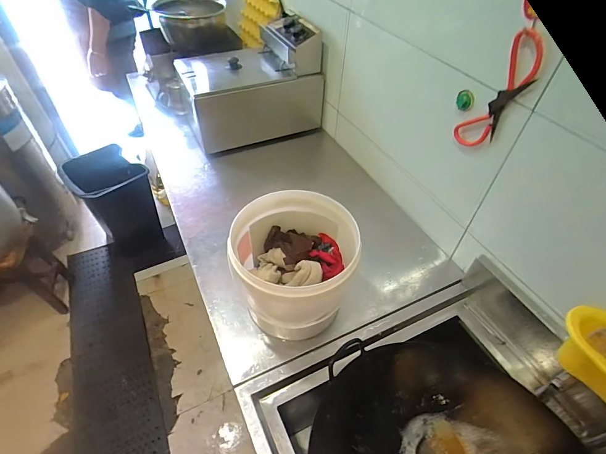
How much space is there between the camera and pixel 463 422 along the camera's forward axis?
0.695 m

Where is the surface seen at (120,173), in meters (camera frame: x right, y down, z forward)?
(-0.798, -0.233, 1.521)

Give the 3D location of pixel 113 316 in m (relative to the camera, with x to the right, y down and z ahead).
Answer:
(-0.837, 0.393, 1.538)

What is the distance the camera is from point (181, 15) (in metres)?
1.137

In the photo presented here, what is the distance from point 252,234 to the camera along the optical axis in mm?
751

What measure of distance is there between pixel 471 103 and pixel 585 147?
1.003 feet

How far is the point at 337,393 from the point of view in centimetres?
64.0

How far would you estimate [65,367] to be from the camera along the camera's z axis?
1374 millimetres

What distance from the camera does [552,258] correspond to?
1.669 ft

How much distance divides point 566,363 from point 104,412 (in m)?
1.444

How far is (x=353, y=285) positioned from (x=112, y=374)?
3.804 feet

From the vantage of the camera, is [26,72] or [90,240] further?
[90,240]

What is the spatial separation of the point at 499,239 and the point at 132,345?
1.445 meters

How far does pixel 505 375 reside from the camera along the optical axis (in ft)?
2.184

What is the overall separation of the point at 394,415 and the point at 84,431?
1147mm

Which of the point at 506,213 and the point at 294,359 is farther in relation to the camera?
the point at 294,359

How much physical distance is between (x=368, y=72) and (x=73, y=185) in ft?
4.026

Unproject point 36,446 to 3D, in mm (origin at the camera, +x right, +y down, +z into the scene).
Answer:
(-910, 748, 1189)

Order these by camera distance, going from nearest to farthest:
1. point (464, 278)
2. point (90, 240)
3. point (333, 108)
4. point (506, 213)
1. point (506, 213)
2. point (464, 278)
3. point (333, 108)
4. point (90, 240)

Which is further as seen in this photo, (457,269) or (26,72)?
(26,72)

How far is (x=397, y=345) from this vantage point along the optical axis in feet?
2.343

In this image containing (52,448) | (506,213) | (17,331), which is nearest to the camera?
(506,213)

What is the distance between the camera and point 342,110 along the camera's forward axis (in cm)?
115.2
